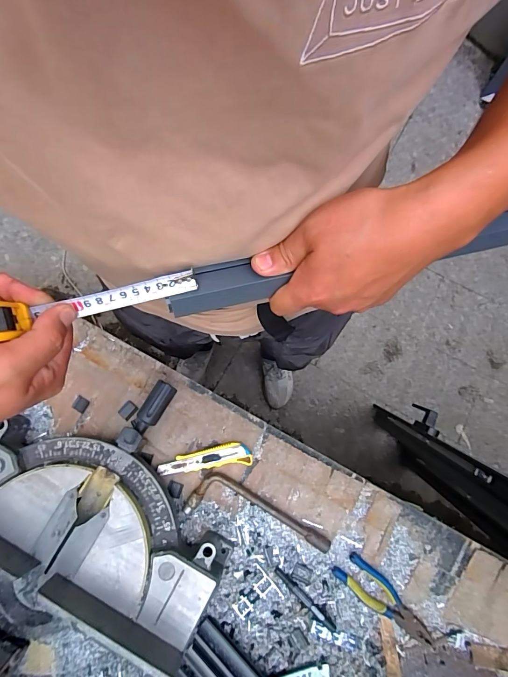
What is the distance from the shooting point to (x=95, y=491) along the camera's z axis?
619mm

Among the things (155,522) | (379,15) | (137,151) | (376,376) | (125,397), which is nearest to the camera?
(379,15)

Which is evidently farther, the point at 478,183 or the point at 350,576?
the point at 350,576

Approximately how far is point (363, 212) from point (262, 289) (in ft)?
0.356

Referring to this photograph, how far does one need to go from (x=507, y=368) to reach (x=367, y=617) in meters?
1.122

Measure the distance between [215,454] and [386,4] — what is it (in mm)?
629

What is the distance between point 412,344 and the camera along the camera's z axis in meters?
1.448

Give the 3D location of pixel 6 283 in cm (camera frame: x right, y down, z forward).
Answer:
(-19.3, -4.3, 29.1)

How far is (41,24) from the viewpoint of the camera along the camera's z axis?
17.1 centimetres

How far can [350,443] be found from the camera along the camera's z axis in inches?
53.70

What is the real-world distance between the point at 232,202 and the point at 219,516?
1.875 feet

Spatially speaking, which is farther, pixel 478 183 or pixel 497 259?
pixel 497 259

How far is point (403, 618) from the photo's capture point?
639mm

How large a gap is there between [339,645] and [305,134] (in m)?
0.770

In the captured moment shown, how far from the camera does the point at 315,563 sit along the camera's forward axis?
2.150ft

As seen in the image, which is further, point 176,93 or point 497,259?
point 497,259

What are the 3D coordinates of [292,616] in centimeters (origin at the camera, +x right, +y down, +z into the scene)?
(6.7, 47.6, 63.9)

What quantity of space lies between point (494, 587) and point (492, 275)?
4.040 ft

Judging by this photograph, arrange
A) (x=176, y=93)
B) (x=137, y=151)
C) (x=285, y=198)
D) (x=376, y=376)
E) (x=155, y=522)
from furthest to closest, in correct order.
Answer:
(x=376, y=376)
(x=155, y=522)
(x=285, y=198)
(x=137, y=151)
(x=176, y=93)

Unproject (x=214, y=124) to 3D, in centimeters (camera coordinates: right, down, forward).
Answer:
(-2.3, -12.7, 22.2)

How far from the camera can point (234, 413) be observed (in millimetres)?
699

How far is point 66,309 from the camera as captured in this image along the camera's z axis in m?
0.293

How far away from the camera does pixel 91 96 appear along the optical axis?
0.204 meters
